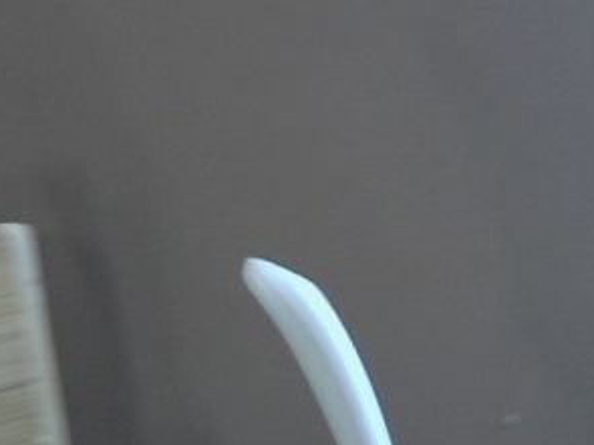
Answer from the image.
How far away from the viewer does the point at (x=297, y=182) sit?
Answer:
22.1 centimeters
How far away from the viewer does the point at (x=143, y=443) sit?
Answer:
21.6 centimeters
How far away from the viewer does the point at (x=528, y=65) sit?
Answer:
22.6 centimeters
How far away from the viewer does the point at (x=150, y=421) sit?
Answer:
21.6 centimeters
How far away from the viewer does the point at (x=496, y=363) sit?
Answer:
22.3 centimeters
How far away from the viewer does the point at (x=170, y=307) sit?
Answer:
21.8 centimeters
